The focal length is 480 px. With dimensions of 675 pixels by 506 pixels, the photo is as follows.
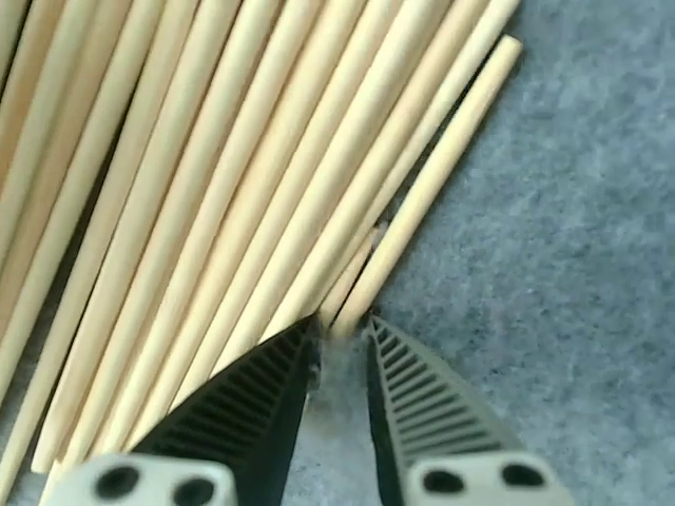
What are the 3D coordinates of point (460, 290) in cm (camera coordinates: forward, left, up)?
(11.9, -3.1, -0.9)

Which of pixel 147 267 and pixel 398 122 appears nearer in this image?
pixel 398 122

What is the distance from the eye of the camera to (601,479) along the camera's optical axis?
0.460ft

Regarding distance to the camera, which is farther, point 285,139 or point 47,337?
point 47,337

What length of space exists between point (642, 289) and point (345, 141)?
0.080m

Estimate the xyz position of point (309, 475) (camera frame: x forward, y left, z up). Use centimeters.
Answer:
(14.7, 0.9, -6.8)

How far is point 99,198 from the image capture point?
0.118 meters

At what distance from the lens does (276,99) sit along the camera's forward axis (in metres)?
0.105

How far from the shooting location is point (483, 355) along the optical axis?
0.414 ft

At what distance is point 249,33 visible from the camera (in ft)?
0.321

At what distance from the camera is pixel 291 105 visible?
103 millimetres

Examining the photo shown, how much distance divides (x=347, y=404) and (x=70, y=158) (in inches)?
3.75

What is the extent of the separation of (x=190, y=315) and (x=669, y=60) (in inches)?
4.87

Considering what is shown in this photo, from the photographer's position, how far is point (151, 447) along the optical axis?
82 mm

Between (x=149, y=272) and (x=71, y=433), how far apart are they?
0.066 meters

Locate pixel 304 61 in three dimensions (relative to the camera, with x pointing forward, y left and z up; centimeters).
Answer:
(10.0, 0.7, 4.0)

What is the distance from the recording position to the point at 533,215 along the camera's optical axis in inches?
4.32

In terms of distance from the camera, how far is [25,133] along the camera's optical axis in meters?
0.109

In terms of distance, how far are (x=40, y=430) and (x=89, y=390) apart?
3.1 cm

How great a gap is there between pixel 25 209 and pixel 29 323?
3.5cm
